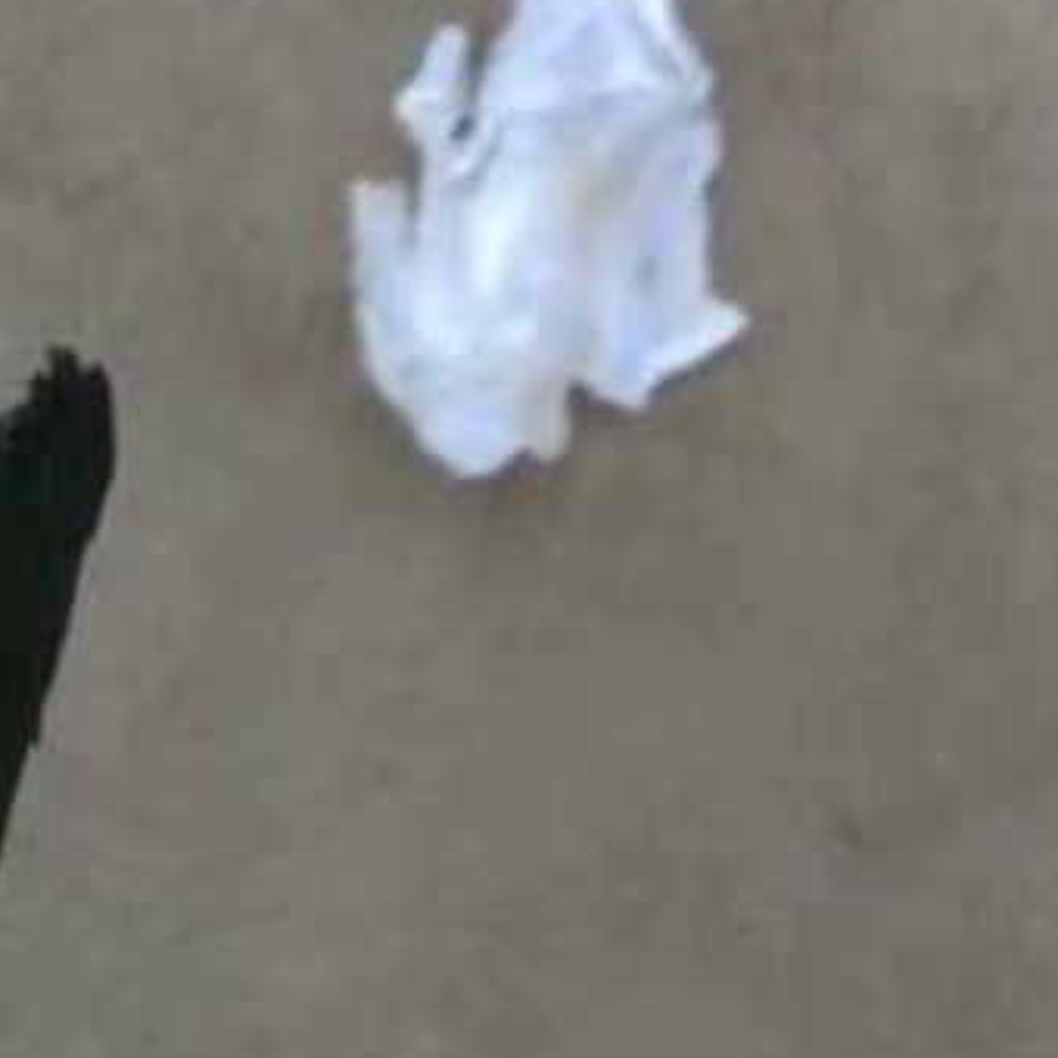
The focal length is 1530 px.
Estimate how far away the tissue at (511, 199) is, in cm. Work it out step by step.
Physical span ≈ 9.4 cm
Edges: (346, 223), (716, 171)
Span in pixels = √((716 − 346)² + (223 − 171)²) = 374 px
Distance from the camera = focal length × physical span / span in pixels = 1530 × 9.4 / 374 = 38.5 cm
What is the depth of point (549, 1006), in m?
0.343
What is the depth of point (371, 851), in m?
0.346
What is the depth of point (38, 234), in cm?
37.2
